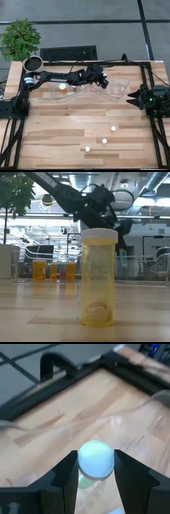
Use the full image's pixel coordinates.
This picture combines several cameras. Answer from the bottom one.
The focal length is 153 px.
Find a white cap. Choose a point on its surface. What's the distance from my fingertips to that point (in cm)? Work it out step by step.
Where the fingertips would meet: pixel (95, 457), depth ≈ 11.0 cm
White cap: pixel (95, 460), depth ≈ 10.5 cm
Forward = object depth - fingertip depth = 10.5 - 11.0 = -0.5 cm
Right of the fingertips ≈ -0.1 cm
Down from the fingertips ≈ 0.1 cm
Total distance = sqrt(forward^2 + right^2 + down^2) = sqrt((-0.5)^2 + (-0.1)^2 + 0.1^2) = 0.5 cm
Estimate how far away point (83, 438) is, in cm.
26.6
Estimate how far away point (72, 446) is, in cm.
25.3
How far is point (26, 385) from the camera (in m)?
1.521
